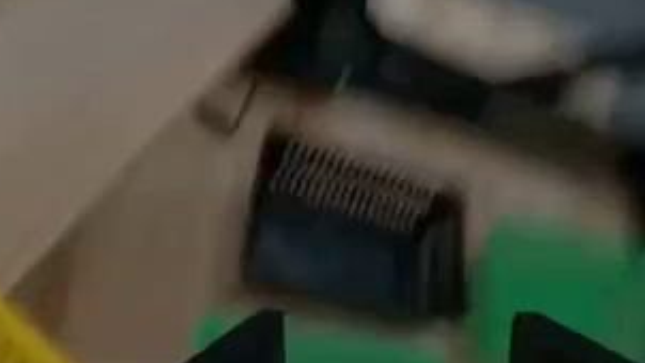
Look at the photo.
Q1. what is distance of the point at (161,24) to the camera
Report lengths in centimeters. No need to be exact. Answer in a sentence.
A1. From where the picture was taken, the point at (161,24) is about 35cm away.

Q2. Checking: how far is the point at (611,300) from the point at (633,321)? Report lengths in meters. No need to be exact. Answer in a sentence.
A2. distance from the point at (611,300) to the point at (633,321) is roughly 0.03m

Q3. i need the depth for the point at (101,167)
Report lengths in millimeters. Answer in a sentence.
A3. The z-distance from the camera to the point at (101,167) is 294mm.

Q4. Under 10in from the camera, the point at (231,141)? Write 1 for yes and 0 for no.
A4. 0

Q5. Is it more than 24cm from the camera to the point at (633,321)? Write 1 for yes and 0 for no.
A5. 1

